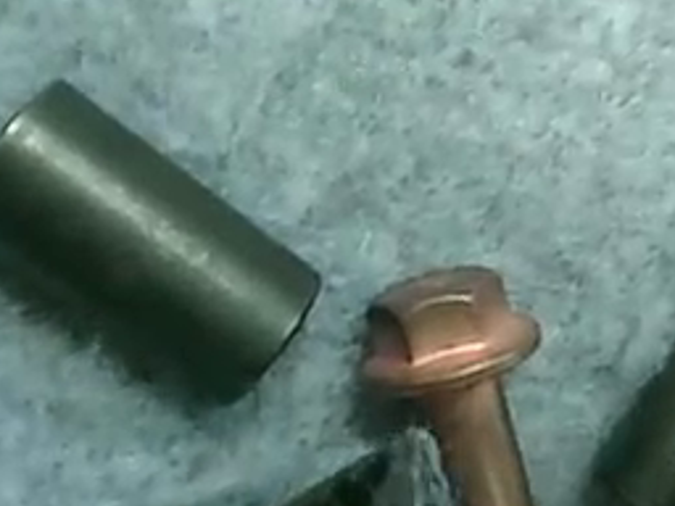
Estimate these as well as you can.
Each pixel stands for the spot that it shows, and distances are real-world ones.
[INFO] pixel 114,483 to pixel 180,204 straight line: 3 centimeters
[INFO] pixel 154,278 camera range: 12 centimeters
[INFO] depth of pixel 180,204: 12 centimeters
